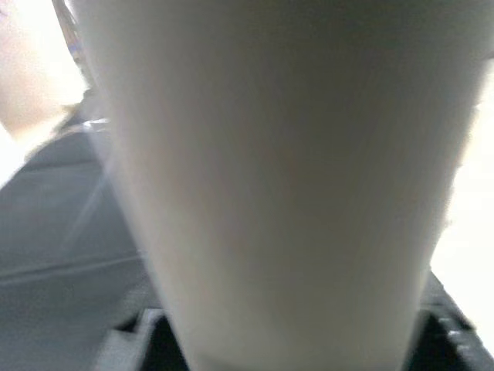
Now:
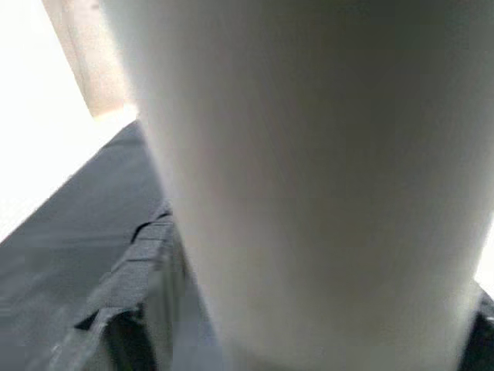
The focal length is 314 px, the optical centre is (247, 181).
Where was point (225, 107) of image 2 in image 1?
out of view
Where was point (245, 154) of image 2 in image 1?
out of view
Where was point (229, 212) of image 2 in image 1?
out of view
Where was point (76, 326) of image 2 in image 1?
on the gripper
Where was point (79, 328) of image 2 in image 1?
on the gripper
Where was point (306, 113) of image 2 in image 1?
out of view
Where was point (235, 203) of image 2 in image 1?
out of view
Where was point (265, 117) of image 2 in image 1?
out of view
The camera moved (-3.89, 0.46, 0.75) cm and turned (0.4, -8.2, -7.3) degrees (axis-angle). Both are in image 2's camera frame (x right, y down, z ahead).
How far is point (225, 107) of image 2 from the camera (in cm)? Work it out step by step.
Match in image 1: out of view, so can't triangulate
Depth by eye ≈ 4.3 cm
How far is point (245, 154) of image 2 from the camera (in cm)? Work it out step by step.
Match in image 1: out of view, so can't triangulate
Depth by eye ≈ 4.5 cm
